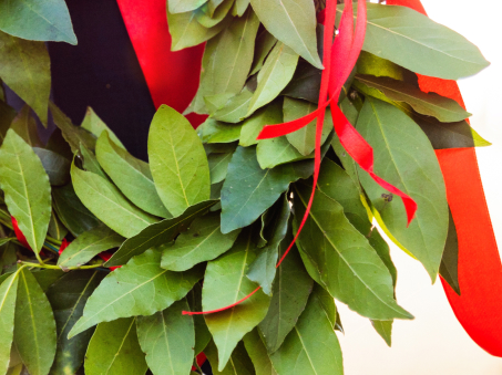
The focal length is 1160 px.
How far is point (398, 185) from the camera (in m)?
0.556
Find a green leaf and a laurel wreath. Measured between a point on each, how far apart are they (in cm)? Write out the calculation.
Green leaf: at (409, 177), depth ≈ 55.6 cm
Laurel wreath: at (101, 212), depth ≈ 60.3 cm
Gap in the image plane ≈ 15.0 cm
Depth gap = 60.3 - 55.6 = 4.7 cm
Distance = sqrt(gap in the image plane^2 + depth gap^2) = sqrt(15.0^2 + 4.7^2) = 15.7 cm
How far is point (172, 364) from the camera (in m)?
0.563
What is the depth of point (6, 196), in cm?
61.3
